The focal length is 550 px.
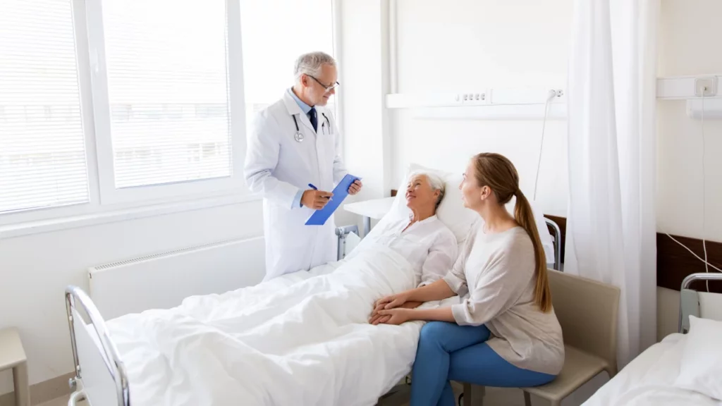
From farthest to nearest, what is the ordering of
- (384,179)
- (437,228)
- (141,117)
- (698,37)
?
(384,179) > (141,117) > (437,228) > (698,37)

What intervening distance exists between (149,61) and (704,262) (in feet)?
9.49

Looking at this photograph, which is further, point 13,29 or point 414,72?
point 414,72

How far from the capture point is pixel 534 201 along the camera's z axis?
2.80m

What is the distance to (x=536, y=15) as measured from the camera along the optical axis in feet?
9.05

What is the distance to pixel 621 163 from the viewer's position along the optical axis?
7.36ft

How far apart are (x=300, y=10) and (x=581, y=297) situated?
261 cm

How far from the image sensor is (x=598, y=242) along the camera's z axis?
2230 mm

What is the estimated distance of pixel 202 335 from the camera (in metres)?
1.74

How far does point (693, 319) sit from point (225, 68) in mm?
2768

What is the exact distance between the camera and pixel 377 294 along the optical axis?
7.43ft

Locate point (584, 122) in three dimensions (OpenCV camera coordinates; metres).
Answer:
(0.90, -0.32, 2.22)

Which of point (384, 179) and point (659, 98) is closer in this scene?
point (659, 98)

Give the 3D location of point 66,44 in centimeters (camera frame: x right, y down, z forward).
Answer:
(-150, -81, 281)

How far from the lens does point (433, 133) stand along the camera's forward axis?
341cm

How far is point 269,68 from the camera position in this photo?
361 cm

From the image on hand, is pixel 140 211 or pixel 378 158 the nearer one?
pixel 140 211

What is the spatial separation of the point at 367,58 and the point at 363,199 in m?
0.97

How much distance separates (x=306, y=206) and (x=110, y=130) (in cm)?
121

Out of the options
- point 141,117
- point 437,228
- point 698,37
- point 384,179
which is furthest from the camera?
point 384,179

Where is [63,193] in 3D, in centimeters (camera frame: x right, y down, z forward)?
(-156, -5, 289)

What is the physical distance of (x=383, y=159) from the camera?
12.2ft

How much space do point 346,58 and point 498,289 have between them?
2485 mm
